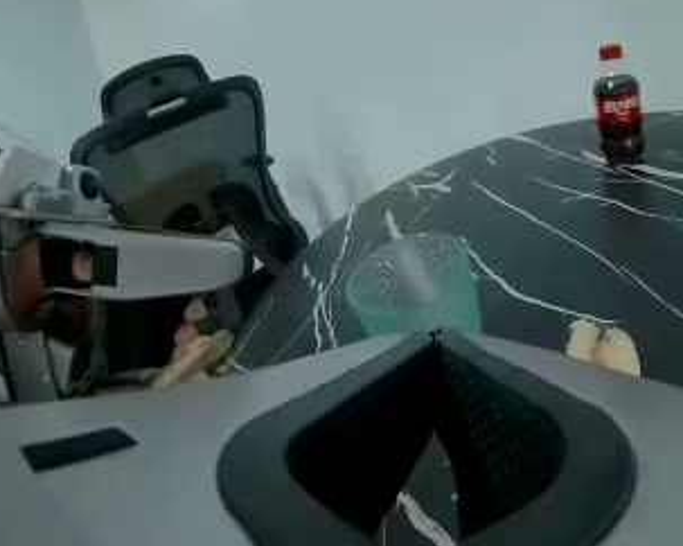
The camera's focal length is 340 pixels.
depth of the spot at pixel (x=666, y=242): 22 centimetres
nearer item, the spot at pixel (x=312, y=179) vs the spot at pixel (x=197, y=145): the spot at pixel (x=197, y=145)
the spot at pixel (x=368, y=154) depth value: 114 centimetres
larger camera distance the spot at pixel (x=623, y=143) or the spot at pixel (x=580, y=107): the spot at pixel (x=580, y=107)
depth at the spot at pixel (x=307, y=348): 35 centimetres
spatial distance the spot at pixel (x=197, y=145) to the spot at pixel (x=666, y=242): 101 centimetres
